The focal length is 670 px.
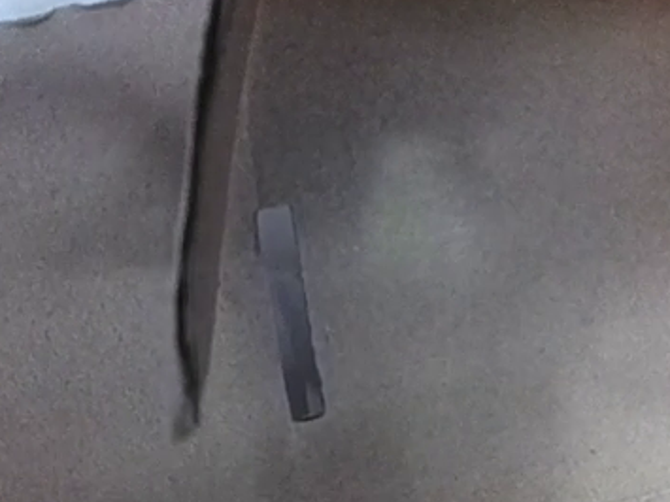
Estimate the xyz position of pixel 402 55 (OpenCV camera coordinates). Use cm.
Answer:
(1.1, -3.4, 11.1)

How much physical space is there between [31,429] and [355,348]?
0.188 ft

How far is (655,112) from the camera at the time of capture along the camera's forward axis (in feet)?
0.368

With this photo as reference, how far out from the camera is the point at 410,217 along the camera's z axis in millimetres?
109

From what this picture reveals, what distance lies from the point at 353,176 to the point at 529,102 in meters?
0.033

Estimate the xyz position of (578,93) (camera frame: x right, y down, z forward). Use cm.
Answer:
(4.3, -2.9, 11.2)

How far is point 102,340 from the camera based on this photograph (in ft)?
0.345

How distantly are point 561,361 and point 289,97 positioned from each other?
2.52 inches

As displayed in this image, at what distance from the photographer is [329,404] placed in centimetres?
10.5

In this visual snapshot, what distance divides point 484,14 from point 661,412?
78mm

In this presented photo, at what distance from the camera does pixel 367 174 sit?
10.9 centimetres

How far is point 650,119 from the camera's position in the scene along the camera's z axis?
112mm

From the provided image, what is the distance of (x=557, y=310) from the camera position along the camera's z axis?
0.108 m

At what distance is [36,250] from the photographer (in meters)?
0.107

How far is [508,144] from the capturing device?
0.110 m

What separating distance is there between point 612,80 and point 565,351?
51 mm

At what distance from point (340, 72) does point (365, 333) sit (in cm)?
4.4

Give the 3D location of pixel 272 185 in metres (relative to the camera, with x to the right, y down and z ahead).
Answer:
(-0.010, -0.011, 0.109)
